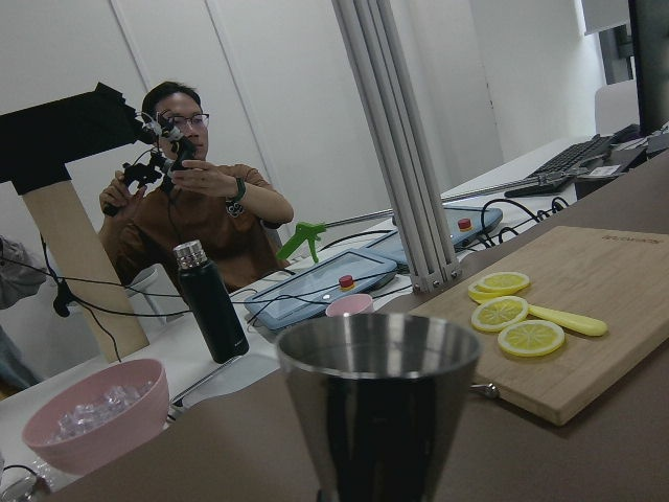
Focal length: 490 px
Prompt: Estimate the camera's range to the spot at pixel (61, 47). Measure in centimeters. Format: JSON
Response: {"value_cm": 206.6}

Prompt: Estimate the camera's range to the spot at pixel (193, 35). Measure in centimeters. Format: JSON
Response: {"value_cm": 233.9}

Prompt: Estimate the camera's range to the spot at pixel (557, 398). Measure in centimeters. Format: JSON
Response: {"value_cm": 37.2}

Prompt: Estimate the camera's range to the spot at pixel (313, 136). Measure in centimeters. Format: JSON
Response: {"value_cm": 270.1}

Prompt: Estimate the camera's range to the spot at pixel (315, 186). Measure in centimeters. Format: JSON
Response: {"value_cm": 273.4}

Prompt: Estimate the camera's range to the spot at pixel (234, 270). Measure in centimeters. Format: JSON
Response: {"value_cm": 157.1}

